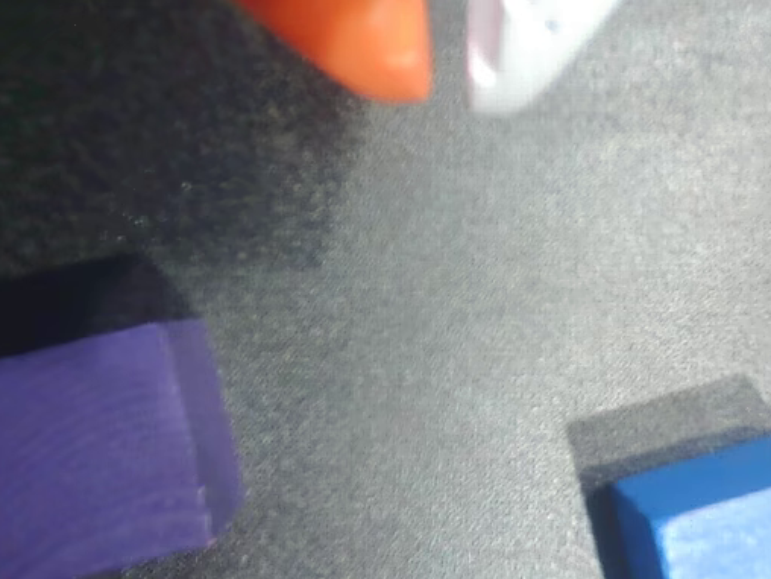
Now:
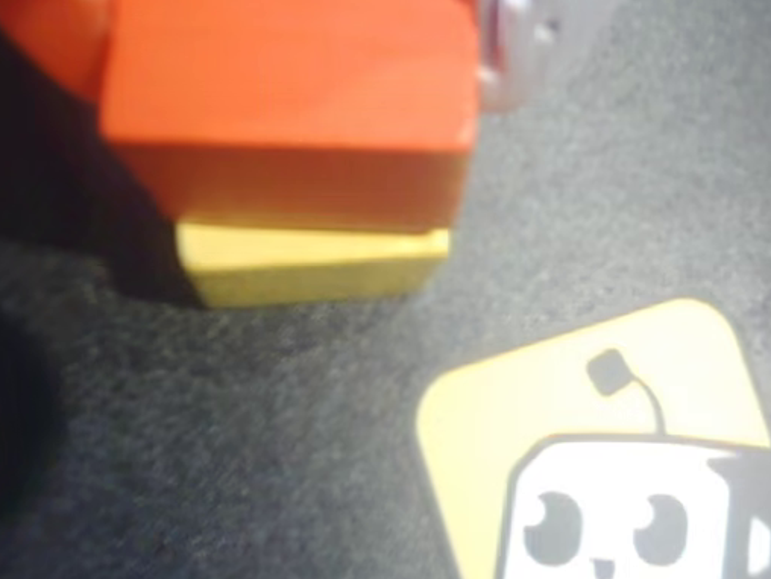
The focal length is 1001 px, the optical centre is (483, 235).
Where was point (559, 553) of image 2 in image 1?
out of view
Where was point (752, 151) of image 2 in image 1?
out of view
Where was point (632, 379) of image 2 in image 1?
out of view
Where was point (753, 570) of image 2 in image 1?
out of view
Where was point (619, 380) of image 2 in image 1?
out of view
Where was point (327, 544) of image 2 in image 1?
out of view
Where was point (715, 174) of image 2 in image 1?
out of view
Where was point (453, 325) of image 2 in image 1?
out of view
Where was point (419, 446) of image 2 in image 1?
out of view
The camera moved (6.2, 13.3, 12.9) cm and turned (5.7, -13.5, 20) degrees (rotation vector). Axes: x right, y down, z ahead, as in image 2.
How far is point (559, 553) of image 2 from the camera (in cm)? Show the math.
Match in image 1: out of view, so can't triangulate
Depth ≈ 10.7 cm
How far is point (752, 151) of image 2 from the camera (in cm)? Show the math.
Match in image 1: out of view, so can't triangulate
Depth ≈ 12.1 cm
